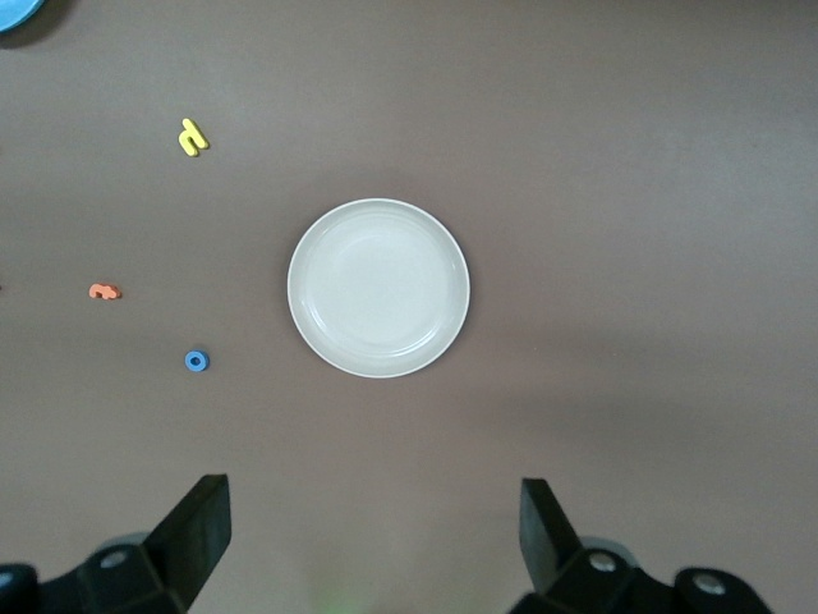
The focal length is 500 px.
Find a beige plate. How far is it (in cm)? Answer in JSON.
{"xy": [380, 289], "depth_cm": 55.7}
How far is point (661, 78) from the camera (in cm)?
50.8
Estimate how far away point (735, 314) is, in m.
0.56
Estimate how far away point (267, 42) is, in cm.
51.0
